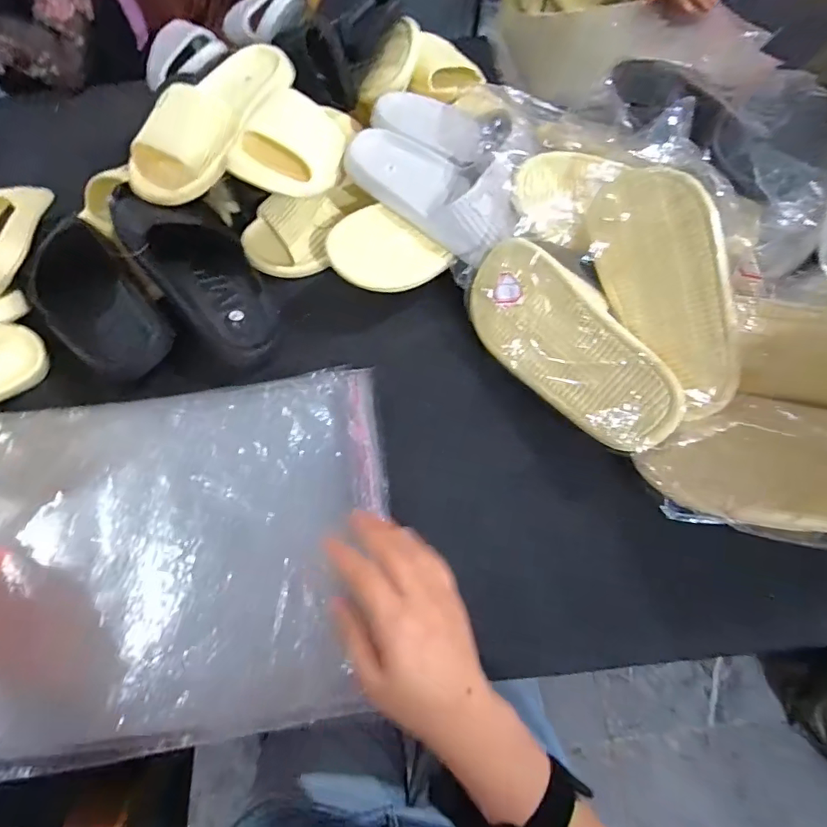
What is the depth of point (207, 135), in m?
0.534
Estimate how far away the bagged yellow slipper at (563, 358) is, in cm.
46.6
